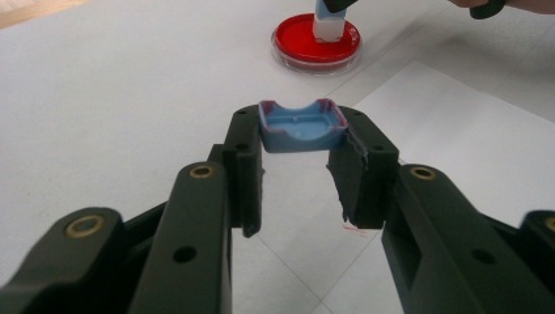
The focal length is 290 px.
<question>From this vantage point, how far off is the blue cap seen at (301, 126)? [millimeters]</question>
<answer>112 mm</answer>
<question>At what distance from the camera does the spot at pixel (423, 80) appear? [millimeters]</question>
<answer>237 mm</answer>
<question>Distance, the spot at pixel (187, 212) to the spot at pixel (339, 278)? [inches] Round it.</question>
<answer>4 in</answer>
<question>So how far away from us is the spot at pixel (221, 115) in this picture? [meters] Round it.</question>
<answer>0.21 m</answer>
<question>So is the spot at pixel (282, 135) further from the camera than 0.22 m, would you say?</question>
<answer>nope</answer>
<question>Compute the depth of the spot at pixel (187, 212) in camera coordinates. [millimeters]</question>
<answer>64 mm</answer>
